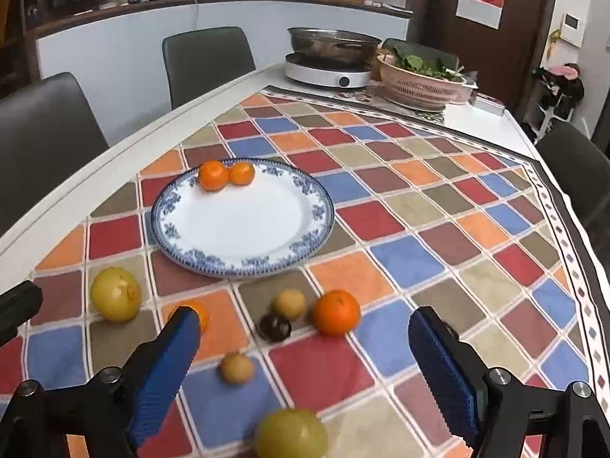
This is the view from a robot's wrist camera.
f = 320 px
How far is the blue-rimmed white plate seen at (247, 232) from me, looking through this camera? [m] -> The depth is 0.352 m.
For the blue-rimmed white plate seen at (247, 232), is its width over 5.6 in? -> Yes.
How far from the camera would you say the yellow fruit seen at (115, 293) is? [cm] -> It's about 22.8 cm away.
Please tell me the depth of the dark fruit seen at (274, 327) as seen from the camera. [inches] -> About 9.6 in.
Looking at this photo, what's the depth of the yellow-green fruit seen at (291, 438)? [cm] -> It's roughly 16.0 cm from the lens.
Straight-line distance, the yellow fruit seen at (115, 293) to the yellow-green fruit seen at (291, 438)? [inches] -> approx 7.0 in
